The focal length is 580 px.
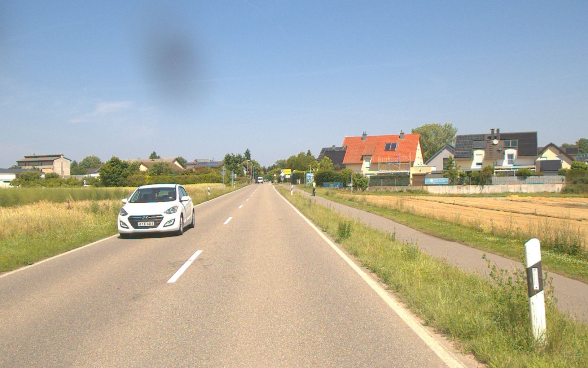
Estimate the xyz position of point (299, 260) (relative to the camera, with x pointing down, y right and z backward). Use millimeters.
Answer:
(1395, 109, -11149)

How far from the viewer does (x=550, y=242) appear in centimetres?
1656

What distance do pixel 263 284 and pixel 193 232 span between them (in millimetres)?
9365

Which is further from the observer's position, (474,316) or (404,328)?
(404,328)

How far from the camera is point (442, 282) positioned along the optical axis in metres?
8.14

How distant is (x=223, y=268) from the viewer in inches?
403

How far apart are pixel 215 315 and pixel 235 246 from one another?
22.8 feet

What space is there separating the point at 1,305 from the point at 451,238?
15.8 meters

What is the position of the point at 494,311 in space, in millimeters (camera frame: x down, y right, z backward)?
(1281, 2108, -6193)

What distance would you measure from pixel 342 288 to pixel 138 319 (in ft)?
10.3

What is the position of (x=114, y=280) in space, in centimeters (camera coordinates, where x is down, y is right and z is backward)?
(144, -281, -904)

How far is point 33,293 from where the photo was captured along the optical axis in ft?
26.7

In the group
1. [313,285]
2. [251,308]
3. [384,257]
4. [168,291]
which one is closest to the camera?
[251,308]

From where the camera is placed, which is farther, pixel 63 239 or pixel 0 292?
pixel 63 239

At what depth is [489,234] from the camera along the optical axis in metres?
20.1

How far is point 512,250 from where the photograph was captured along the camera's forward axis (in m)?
15.9

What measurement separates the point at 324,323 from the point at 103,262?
20.7 feet

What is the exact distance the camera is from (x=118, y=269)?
10.2 metres

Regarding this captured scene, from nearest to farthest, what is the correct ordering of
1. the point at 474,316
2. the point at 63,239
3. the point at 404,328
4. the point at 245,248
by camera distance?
the point at 474,316
the point at 404,328
the point at 245,248
the point at 63,239

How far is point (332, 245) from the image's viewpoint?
13736 mm

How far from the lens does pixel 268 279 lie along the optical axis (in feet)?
29.8

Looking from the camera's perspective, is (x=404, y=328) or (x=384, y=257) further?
(x=384, y=257)

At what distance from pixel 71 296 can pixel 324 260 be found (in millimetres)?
4960
